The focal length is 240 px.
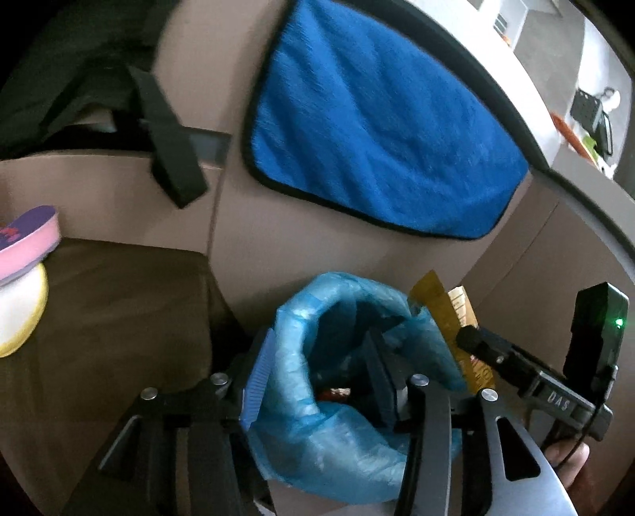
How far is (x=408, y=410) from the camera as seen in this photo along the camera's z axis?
0.218 feet

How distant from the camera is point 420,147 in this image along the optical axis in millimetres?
189

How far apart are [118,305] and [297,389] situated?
0.521 feet

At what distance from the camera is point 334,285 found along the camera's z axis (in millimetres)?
263

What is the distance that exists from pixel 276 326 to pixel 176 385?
0.10m

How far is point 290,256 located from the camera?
25.9 cm

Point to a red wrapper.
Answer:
[335, 394]

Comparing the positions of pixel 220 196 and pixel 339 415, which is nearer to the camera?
pixel 339 415

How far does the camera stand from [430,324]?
0.28 meters

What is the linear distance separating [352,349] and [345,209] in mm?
196

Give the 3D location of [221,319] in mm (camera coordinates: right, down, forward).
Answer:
(-114, 60, 267)

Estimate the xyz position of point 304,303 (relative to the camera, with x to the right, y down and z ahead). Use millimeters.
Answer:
(-13, 33, 227)

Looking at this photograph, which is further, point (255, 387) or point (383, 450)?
point (383, 450)

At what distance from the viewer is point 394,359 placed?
91mm

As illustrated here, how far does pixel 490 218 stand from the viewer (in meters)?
0.29

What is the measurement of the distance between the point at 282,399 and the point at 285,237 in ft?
0.50

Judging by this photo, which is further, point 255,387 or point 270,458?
point 270,458

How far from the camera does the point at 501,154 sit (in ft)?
0.69
